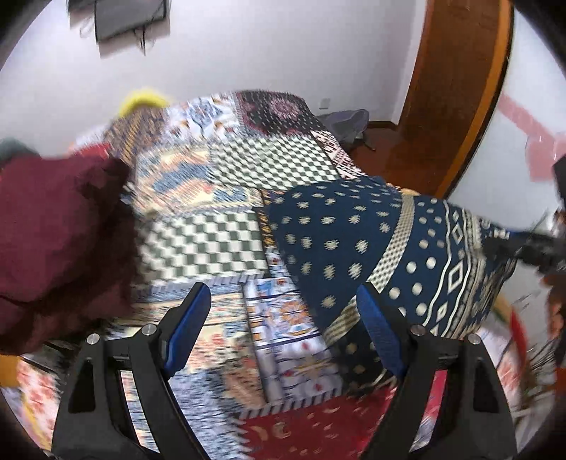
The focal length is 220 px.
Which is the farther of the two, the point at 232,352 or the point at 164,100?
the point at 164,100

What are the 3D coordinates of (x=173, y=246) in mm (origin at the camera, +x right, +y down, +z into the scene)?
(-153, 25, 273)

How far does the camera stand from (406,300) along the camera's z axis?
0.481ft

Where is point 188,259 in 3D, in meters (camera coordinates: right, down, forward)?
(-0.127, 0.042, 0.266)

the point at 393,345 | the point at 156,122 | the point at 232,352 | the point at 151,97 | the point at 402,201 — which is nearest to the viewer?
the point at 393,345

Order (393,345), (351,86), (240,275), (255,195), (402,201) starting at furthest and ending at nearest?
1. (351,86)
2. (255,195)
3. (240,275)
4. (402,201)
5. (393,345)

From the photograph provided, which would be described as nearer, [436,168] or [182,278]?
[182,278]

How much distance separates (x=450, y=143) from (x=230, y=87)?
167.6 centimetres

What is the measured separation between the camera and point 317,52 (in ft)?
3.573

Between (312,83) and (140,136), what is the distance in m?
1.282

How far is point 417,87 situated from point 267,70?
4.257ft

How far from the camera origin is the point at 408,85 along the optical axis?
1.395 metres

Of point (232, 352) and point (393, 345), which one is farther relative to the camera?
point (232, 352)

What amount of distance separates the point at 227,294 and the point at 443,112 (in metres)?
1.934

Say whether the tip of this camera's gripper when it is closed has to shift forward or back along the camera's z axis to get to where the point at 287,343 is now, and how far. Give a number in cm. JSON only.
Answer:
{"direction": "forward", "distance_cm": 8.1}

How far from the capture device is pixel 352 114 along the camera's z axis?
1.317 m

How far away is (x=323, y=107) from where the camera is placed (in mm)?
1482

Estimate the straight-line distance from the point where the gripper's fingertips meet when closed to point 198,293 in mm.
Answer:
54

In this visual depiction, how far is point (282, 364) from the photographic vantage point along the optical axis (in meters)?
0.194

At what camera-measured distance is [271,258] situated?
290mm

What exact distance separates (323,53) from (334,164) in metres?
1.202

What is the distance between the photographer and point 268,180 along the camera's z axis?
42.9 cm

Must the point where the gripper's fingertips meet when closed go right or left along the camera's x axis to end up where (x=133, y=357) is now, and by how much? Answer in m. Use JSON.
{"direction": "left", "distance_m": 0.051}

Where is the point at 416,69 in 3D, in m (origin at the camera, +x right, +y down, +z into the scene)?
(1.139, -1.364, 1.229)

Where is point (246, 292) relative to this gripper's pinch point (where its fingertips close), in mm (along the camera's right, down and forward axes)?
(-46, 43, 121)

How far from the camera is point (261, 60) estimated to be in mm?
1029

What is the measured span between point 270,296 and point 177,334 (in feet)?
0.627
